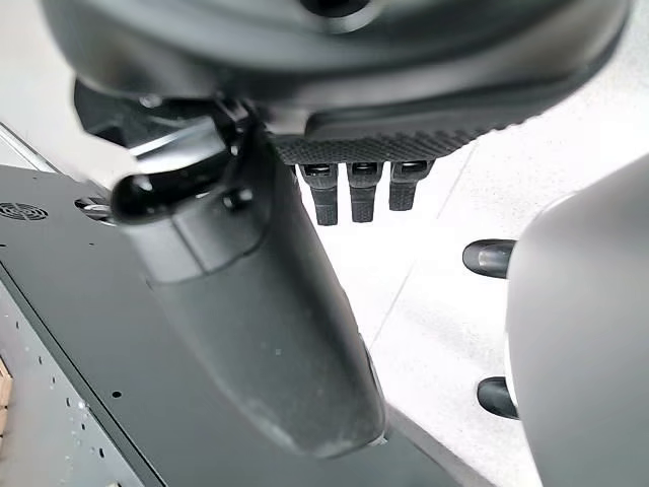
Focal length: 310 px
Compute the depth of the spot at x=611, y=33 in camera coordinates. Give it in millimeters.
48 mm
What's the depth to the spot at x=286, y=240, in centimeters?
6.4 cm
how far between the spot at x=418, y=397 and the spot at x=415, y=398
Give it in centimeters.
0.7 cm
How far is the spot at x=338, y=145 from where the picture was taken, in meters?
0.083 m
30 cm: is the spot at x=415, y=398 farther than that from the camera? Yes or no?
yes
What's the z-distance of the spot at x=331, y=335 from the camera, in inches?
3.0 in
